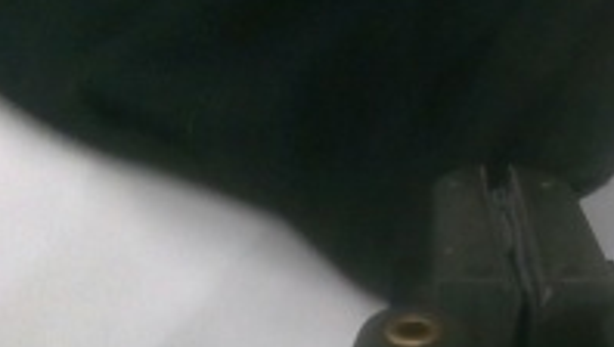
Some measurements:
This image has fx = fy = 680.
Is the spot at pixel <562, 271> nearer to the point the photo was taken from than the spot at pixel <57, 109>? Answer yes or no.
yes
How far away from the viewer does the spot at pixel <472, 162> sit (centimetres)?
around 15 centimeters
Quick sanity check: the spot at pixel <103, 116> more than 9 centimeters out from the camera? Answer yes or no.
yes
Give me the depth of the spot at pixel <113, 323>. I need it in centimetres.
around 15 centimeters
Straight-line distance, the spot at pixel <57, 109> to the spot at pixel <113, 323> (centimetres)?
around 5 centimeters
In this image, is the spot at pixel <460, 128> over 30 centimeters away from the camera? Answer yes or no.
no
